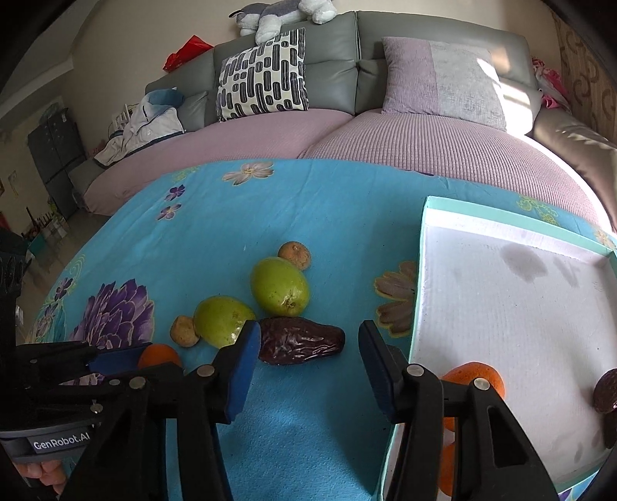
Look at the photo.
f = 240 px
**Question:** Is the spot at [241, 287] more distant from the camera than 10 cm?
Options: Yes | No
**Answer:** Yes

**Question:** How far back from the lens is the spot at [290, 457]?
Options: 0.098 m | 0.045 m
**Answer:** 0.098 m

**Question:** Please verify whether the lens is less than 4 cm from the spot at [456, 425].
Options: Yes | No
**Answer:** No

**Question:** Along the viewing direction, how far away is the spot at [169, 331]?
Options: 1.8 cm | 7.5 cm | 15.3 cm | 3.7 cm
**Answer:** 15.3 cm

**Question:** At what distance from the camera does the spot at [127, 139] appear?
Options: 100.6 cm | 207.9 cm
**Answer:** 100.6 cm

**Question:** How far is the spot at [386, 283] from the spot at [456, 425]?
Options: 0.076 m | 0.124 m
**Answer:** 0.124 m

